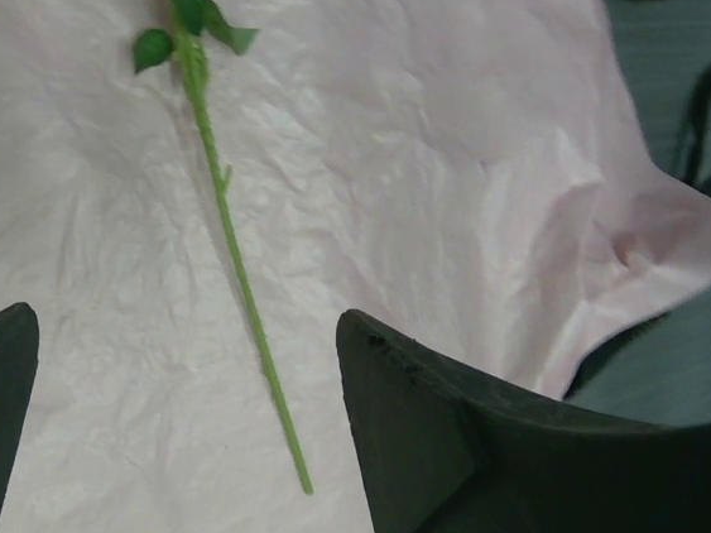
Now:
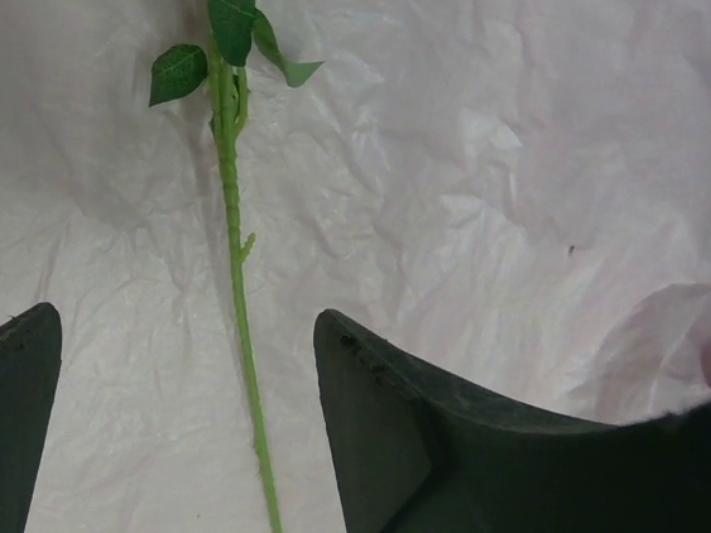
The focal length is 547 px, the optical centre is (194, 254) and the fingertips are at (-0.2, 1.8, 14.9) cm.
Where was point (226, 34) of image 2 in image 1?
[184, 10]
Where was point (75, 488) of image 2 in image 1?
[114, 424]
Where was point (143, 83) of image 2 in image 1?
[126, 63]
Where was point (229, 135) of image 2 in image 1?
[198, 91]
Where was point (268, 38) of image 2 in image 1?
[216, 18]
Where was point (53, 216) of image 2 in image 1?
[71, 171]
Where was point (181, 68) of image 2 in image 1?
[154, 46]
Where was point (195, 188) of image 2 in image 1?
[178, 144]
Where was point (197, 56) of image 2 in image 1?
[166, 37]
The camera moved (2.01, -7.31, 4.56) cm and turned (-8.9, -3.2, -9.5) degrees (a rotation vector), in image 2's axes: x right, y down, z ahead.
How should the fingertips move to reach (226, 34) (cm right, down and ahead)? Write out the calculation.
In image 1: (184, 10)
Lens distortion: small
With the camera's turn undone = (184, 10) rotated by (8.9, 3.2, 9.5) degrees = (267, -96)
Parallax in y = -96 - 34 = -130 px
Pixels from centre = -96 - 254 = -350 px
Depth = (focal length * move down - pixels from centre * move ahead) / parallax = (547 * (-7.31) - (-350) * 4.56) / (-130) = (-3998.57 - (-1596)) / (-130) = -2402.57 / (-130) = 18.5 cm
Right of the camera = (x - centre x) * depth / focal length = (226 - 194) * 18.5 / 547 = 1.1 cm
Down from the camera = (y - centre y) * depth / focal length = (34 - 254) * 18.5 / 547 = -7.4 cm
Offset = (right, down, depth) - fingertips = (1.1, -7.4, 18.5) - (-0.2, 1.8, 14.9) = (1.3, -9.2, 3.6) cm
Between the fingers? no
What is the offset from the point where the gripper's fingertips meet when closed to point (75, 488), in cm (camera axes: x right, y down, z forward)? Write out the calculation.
In image 1: (114, 424)
Lens distortion: small
With the camera's turn undone = (114, 424) rotated by (8.9, 3.2, 9.5) degrees = (128, 322)
Parallax in y = 322 - 488 = -166 px
Pixels from centre = 322 - 254 = 68 px
Depth = (focal length * move down - pixels from centre * move ahead) / parallax = (547 * (-7.31) - 68 * 4.56) / (-166) = (-3998.57 - 310.08) / (-166) = -4308.65 / (-166) = 26.0 cm
Right of the camera = (x - centre x) * depth / focal length = (75 - 194) * 26.0 / 547 = -5.7 cm
Down from the camera = (y - centre y) * depth / focal length = (488 - 254) * 26.0 / 547 = 11.1 cm
Offset = (right, down, depth) - fingertips = (-5.7, 11.1, 26.0) - (-0.2, 1.8, 14.9) = (-5.5, 9.3, 11.1) cm
Between the fingers? no
